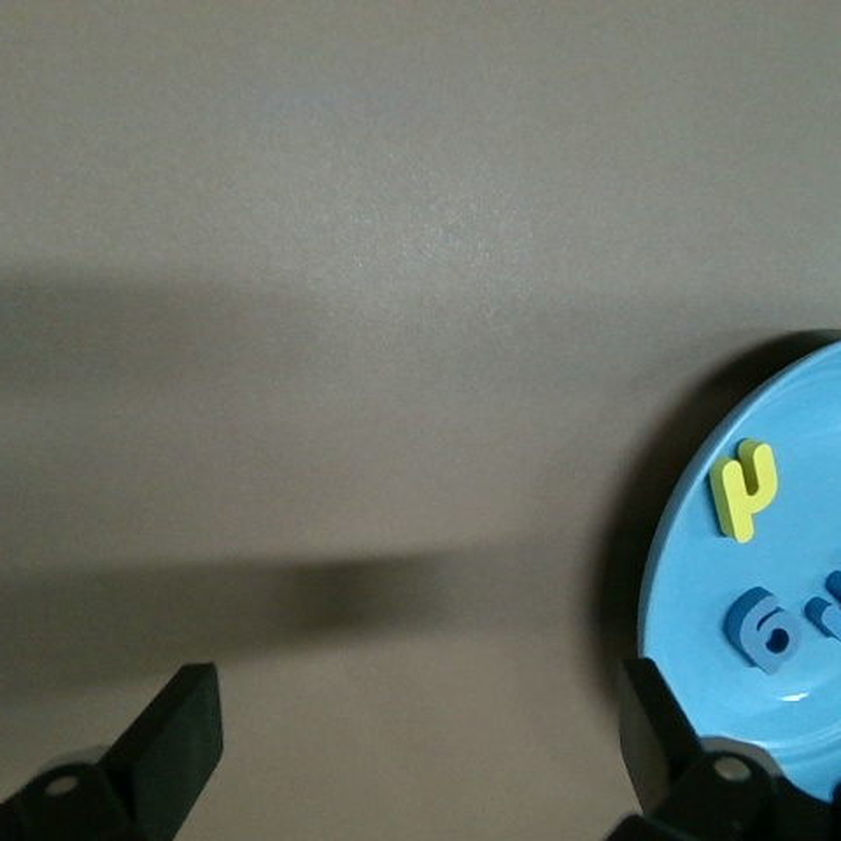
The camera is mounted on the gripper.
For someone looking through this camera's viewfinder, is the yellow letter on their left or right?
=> right
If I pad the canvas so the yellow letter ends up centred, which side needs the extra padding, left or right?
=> right
